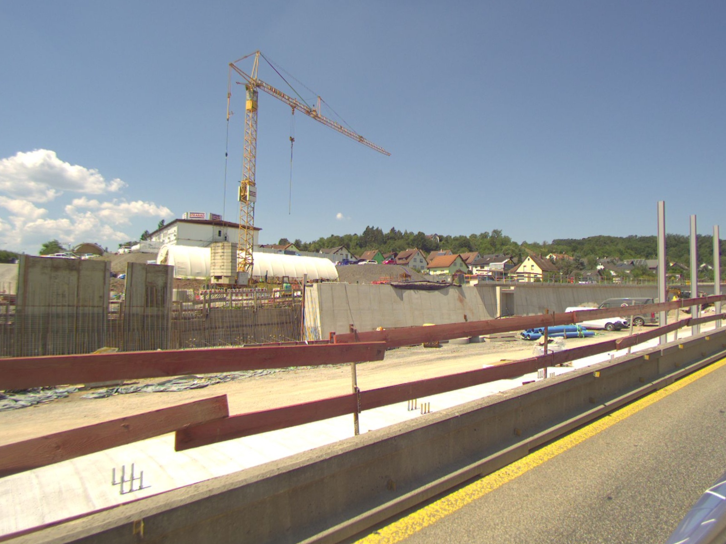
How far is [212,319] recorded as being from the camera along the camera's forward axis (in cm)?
3107

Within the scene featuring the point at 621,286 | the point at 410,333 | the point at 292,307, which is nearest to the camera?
the point at 410,333

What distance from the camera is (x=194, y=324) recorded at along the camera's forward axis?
3026cm

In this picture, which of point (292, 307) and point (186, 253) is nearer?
point (292, 307)

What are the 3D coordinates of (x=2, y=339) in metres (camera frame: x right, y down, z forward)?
(-18.75, 3.37, 23.28)

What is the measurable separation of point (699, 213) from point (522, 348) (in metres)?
10.5

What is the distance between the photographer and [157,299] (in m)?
27.3

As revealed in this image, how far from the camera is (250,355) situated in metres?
27.2

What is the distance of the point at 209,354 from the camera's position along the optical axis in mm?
25595

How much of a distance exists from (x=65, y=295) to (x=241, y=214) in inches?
938

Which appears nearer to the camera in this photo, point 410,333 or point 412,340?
point 412,340

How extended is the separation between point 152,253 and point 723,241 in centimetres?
6961

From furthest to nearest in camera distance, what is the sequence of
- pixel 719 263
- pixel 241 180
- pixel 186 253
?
pixel 186 253 > pixel 241 180 > pixel 719 263

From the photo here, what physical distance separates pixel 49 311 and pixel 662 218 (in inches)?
1162

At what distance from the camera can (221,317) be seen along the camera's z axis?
103 feet

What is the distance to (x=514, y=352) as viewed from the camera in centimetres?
2328

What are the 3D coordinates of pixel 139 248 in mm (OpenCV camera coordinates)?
(-34724, -3590, 69593)

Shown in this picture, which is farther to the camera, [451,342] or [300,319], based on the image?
[300,319]

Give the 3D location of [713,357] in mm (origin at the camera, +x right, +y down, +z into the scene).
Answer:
(5854, 1385, 7655)

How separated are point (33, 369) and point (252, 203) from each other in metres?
29.6

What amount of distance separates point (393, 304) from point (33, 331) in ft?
80.6

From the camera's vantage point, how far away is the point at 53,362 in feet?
69.2

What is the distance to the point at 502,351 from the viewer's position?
2351cm
